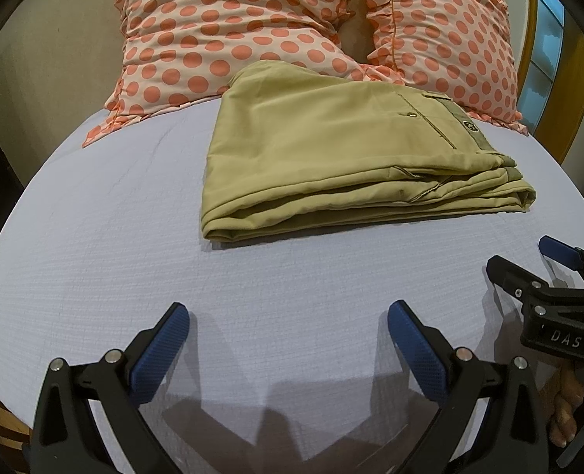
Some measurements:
farther from lens, the pale blue bed sheet located at column 96, row 258 or pixel column 257, row 368	pale blue bed sheet located at column 96, row 258
estimated depth of pixel column 148, row 121 (millimetres)	259
3D dist the pale blue bed sheet located at column 96, row 258 to pixel column 424, row 150 (millimetres)	272
